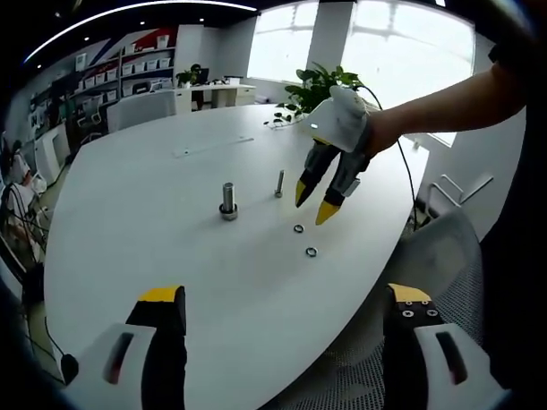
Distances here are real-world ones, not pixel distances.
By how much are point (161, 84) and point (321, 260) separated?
452.8 centimetres

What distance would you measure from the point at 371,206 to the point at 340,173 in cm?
23.4

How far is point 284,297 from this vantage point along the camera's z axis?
9.05 inches

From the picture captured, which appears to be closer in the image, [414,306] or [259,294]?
[414,306]

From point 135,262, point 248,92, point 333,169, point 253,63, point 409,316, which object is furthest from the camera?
point 253,63

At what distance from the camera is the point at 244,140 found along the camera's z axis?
0.653 meters

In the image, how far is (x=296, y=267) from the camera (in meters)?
0.271

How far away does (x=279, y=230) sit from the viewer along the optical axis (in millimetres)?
327

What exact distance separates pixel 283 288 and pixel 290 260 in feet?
0.168

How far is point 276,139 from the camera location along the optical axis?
698 mm

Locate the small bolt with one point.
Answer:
[278,183]

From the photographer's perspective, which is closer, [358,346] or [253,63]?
[358,346]

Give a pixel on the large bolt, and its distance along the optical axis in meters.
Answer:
(226, 203), 0.315 meters

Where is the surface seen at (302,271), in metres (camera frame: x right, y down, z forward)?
(0.042, 0.099, 0.265)

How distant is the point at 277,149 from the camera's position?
615 mm

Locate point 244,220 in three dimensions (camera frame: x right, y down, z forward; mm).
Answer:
(-51, 28, 335)

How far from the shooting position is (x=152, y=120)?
856mm

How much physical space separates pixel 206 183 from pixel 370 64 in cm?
274.4

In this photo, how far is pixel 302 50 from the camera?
2.402 metres
